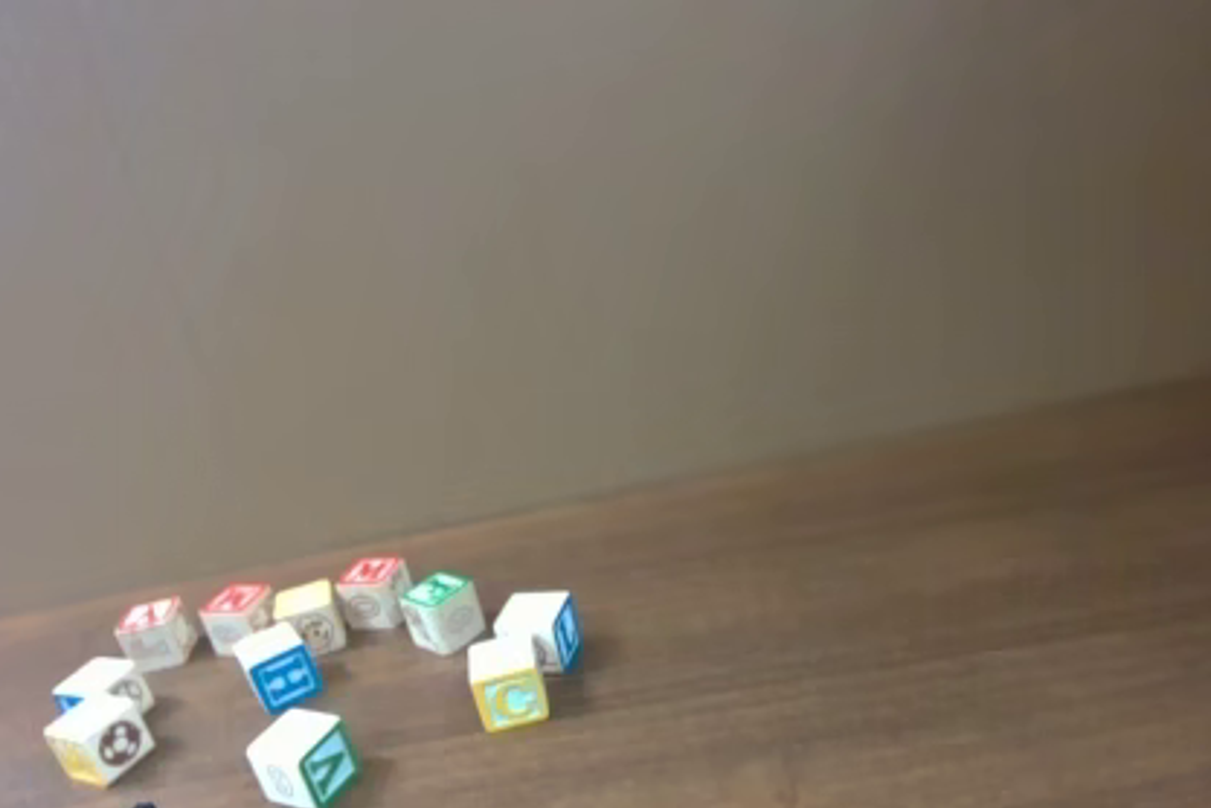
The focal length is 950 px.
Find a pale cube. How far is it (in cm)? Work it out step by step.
Location: (97, 736)
Opposite edges: (62, 767), (137, 713)
Span in pixels = √((137 − 62)² + (767 − 713)²) = 92 px
Real span ≈ 4.1 cm
Distance from the camera = focal length × real span / span in pixels = 950 × 4.1 / 92 = 42.3 cm
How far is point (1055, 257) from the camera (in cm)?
59.1
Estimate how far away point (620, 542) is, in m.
0.57
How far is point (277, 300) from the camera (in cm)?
57.4
